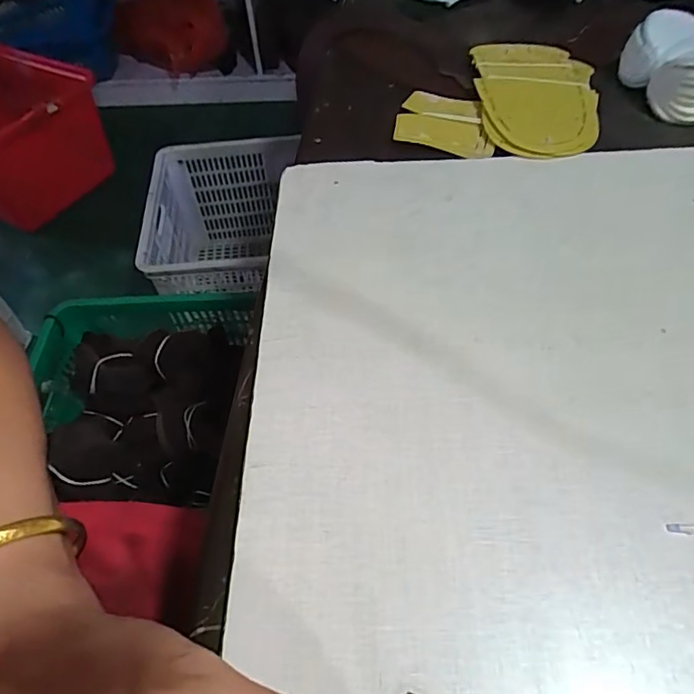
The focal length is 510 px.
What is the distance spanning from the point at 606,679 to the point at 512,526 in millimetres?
64

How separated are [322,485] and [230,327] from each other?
80.8 centimetres

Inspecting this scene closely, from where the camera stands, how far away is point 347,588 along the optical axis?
221mm

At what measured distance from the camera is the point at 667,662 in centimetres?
20.1

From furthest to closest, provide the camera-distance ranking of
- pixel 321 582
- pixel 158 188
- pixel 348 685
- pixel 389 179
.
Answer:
pixel 158 188 → pixel 389 179 → pixel 321 582 → pixel 348 685

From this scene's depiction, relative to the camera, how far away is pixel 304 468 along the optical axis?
0.833ft

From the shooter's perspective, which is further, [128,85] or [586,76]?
[128,85]

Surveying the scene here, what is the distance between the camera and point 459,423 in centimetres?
26.7

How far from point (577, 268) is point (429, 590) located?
222mm

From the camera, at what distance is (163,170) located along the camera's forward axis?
1.253 m

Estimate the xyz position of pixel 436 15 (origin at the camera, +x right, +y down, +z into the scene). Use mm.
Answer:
(106, -394, 606)

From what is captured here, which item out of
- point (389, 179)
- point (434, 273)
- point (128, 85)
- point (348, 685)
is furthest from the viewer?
point (128, 85)

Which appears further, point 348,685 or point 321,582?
point 321,582

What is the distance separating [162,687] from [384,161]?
36.3 centimetres

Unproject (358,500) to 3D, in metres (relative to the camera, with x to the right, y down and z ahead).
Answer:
(0.005, 0.073, 0.244)

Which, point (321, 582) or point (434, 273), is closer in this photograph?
point (321, 582)

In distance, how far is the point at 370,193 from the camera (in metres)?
0.389

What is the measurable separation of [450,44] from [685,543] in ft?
1.688

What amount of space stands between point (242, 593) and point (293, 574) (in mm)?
23

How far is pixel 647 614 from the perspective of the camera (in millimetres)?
212

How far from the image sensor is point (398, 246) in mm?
349

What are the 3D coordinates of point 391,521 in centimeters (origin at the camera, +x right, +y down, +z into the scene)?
(2.1, 8.2, 23.9)

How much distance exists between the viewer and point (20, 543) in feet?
0.648
